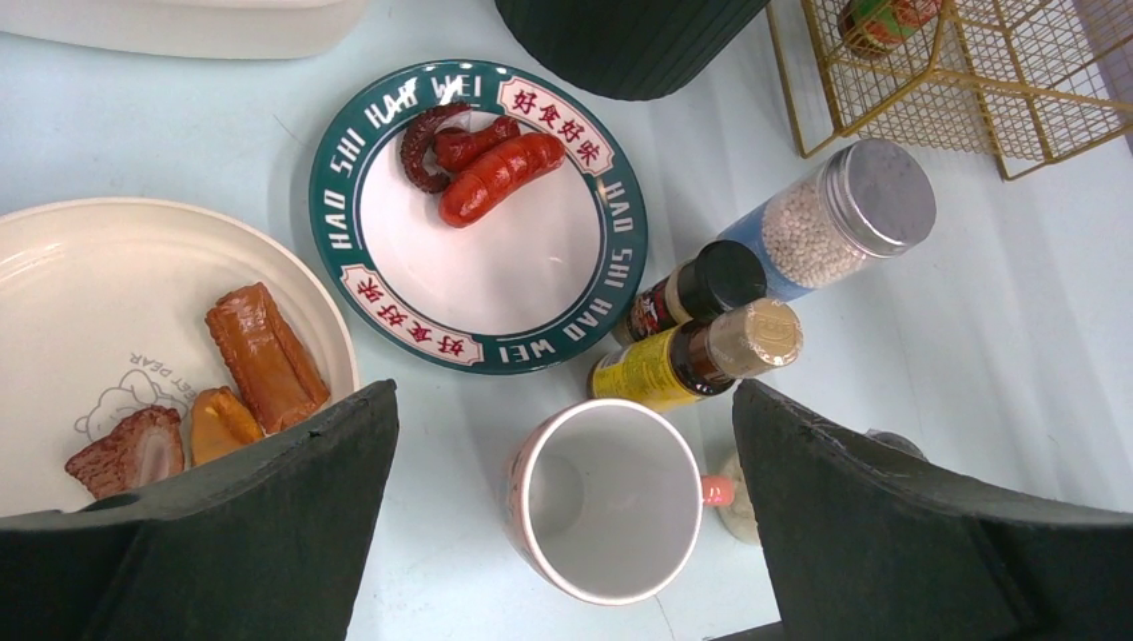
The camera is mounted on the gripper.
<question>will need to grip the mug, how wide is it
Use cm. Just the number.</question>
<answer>8.4</answer>
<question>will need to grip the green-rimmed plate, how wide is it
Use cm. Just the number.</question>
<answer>19.9</answer>
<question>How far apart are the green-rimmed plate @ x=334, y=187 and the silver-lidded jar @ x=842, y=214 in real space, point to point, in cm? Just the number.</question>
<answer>26.2</answer>
